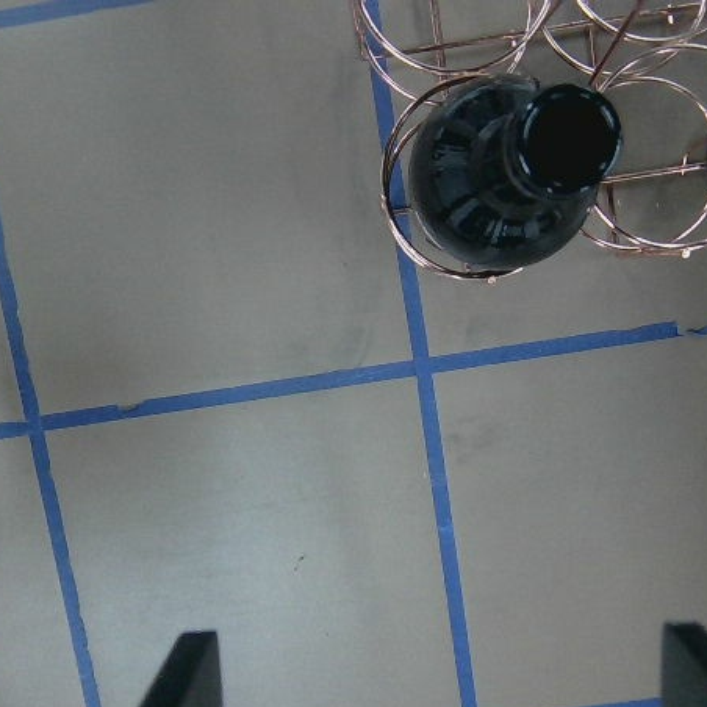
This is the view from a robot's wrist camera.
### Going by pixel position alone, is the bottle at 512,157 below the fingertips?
No.

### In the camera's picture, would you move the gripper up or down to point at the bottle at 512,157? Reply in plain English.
Up, toward the bottle at 512,157.

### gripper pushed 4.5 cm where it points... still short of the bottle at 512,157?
No

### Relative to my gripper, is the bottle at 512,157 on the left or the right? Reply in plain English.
That's right.

